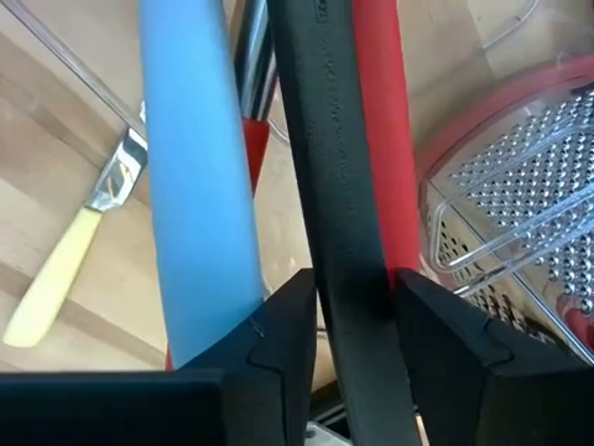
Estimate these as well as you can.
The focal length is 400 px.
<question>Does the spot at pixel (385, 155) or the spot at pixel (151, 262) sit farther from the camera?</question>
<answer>The spot at pixel (151, 262).</answer>
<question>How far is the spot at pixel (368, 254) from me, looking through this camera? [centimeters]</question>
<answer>About 9.5 cm.</answer>
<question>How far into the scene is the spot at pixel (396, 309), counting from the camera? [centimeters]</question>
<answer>About 10.3 cm.</answer>
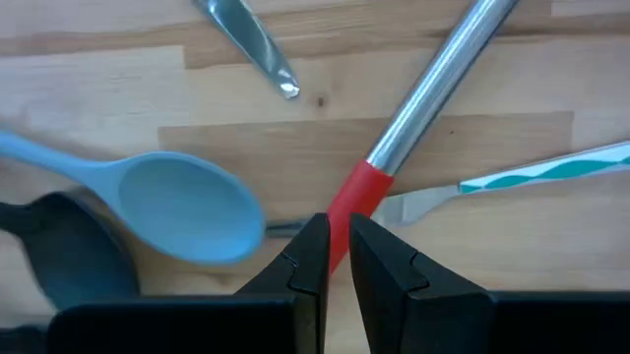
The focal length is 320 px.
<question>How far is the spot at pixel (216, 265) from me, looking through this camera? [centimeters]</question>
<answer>About 19.3 cm.</answer>
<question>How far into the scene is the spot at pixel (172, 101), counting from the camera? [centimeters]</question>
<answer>About 17.8 cm.</answer>
